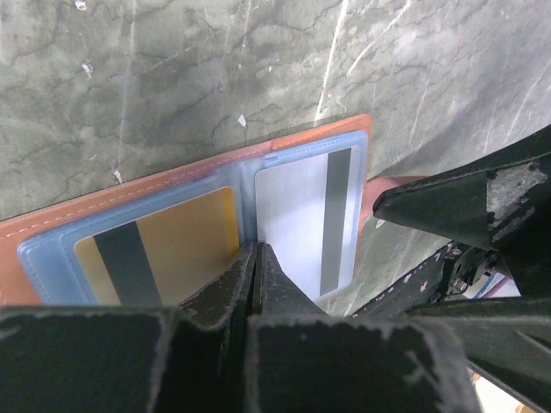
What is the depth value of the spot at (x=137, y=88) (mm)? The spot at (x=137, y=88) sits about 101 mm away.
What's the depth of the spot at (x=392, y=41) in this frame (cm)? The depth is 15.5 cm.
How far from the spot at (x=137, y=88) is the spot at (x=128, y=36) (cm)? It comes to 1.4 cm.
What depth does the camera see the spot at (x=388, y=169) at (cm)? 19.7 cm or so.
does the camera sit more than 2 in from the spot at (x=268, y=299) yes
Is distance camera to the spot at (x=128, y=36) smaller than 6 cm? no
